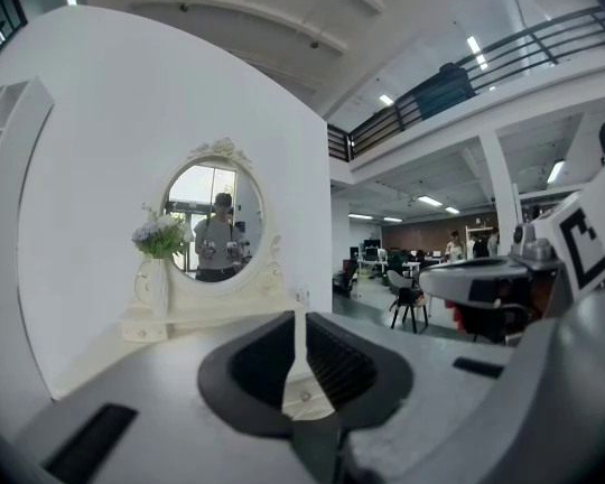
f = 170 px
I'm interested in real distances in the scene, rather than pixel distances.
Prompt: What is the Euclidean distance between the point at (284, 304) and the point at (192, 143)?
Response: roughly 32.9 inches

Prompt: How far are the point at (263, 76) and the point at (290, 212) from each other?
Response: roughly 36.2 inches

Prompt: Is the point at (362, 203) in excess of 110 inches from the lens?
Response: yes

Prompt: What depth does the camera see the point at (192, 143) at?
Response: roughly 23.3 inches

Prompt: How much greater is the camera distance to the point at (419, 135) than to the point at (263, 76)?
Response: roughly 38.9 inches

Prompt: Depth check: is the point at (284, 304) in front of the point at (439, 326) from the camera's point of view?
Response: yes

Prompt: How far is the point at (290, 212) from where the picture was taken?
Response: roughly 33.8 inches

